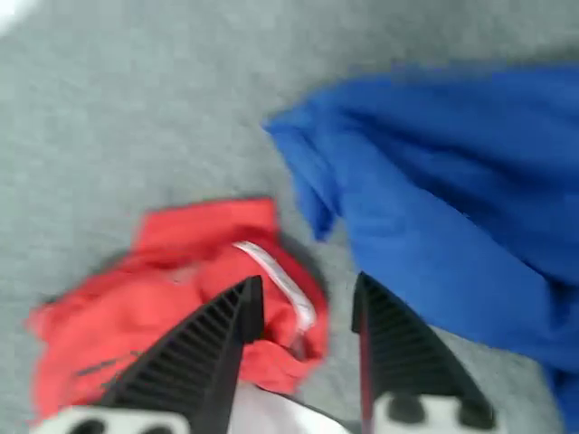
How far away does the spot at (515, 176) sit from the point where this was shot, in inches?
approx. 9.3 in
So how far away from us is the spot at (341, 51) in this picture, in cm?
approx. 26.2 cm
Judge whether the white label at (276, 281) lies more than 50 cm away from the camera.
no
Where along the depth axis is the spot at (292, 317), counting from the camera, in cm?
approx. 23.6 cm
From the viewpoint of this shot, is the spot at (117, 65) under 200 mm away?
no
